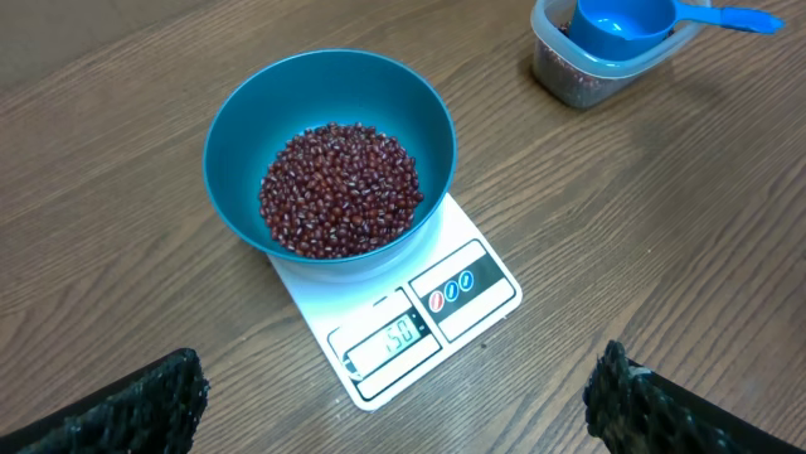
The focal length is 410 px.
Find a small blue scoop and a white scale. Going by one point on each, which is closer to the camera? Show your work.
Small blue scoop: at (620, 38), depth ≈ 35.0 cm
White scale: at (396, 310), depth ≈ 30.9 cm
Depths: 30.9 < 35.0
Closer to the camera: white scale
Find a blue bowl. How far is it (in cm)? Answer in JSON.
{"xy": [343, 86], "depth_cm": 32.5}
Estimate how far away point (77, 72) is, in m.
0.431
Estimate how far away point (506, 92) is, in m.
0.423
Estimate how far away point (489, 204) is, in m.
0.369
